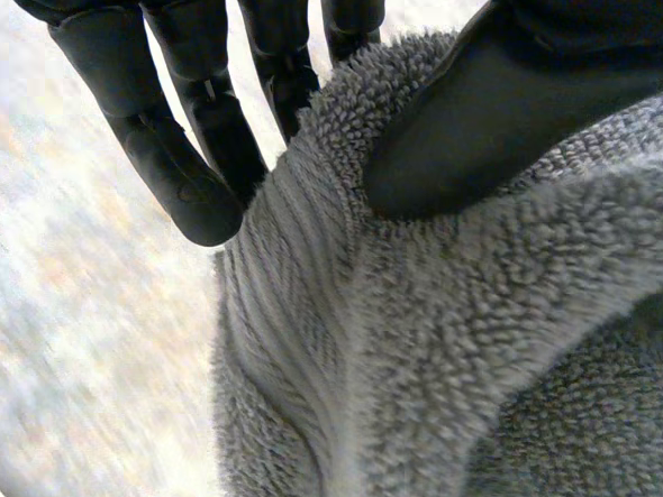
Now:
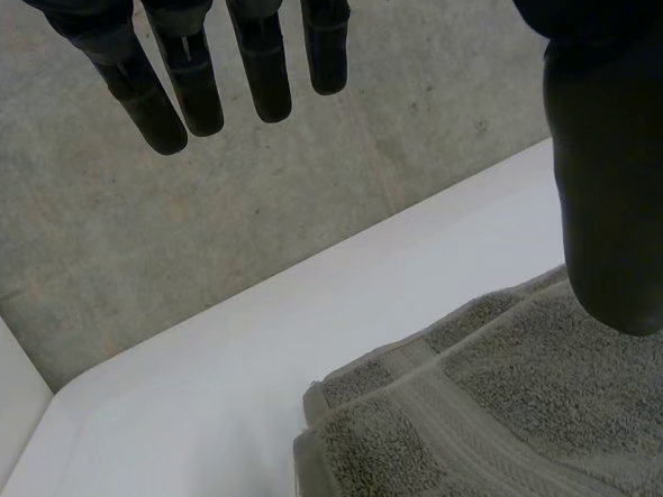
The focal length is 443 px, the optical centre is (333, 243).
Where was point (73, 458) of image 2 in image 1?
out of view
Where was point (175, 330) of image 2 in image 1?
out of view
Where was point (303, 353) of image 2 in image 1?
out of view
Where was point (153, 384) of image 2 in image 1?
out of view
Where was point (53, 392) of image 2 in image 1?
out of view
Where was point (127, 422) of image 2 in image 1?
out of view
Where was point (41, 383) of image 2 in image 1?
out of view
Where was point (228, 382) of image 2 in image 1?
out of view
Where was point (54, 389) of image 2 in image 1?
out of view
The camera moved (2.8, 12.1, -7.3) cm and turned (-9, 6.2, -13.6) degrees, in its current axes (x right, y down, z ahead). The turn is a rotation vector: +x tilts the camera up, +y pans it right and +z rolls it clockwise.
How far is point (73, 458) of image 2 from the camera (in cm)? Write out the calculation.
In image 1: out of view, so can't triangulate
Depth by eye ≈ 39.8 cm
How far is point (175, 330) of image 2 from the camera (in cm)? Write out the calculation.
In image 1: out of view, so can't triangulate
Depth by eye ≈ 61.6 cm
